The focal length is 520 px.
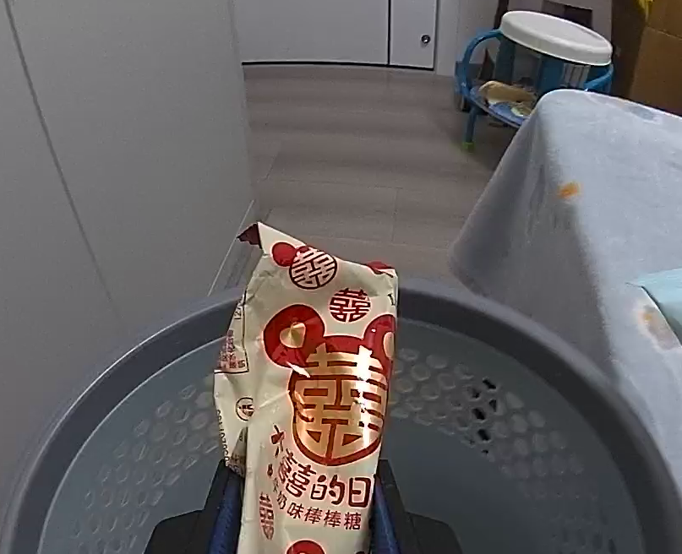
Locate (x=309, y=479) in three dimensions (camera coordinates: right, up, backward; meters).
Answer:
(-0.006, -0.041, -0.101)

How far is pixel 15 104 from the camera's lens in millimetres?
344

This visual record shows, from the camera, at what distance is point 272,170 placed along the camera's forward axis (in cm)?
123.6

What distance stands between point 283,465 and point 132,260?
526 mm

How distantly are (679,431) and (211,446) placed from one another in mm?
243

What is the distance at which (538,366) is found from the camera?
8.54 inches

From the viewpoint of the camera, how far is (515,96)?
1.14 m

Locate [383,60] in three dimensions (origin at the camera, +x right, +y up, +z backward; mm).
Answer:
(158, 777, -1740)

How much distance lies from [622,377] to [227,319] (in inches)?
7.63

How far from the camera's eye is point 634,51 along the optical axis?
1.25 metres

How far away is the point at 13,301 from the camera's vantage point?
36.9 centimetres

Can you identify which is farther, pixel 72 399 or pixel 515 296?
pixel 515 296

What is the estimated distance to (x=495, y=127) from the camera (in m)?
1.42

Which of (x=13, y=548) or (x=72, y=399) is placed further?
(x=72, y=399)

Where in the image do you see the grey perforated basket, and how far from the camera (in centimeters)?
[554,393], 21.4 centimeters

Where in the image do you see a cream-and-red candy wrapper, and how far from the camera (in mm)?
[309,477], 101 mm

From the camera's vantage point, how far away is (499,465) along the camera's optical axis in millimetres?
257

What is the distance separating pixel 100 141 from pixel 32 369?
9.31 inches

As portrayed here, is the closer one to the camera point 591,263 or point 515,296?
point 591,263
